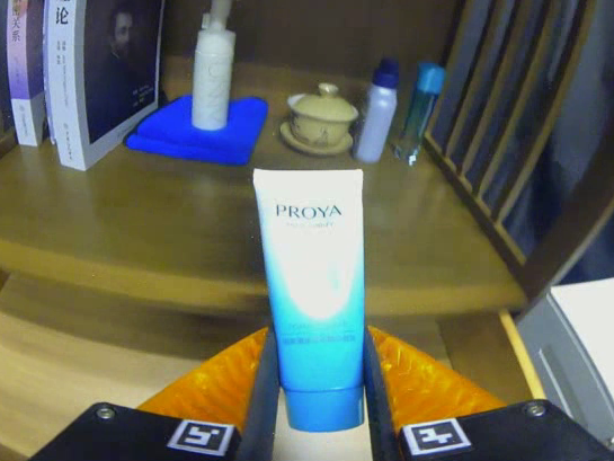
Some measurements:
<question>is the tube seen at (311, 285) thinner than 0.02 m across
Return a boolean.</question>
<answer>false</answer>
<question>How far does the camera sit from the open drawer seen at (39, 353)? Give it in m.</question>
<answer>It's about 0.228 m away.</answer>
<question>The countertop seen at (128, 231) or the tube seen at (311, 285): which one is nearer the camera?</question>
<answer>The tube, I think.</answer>
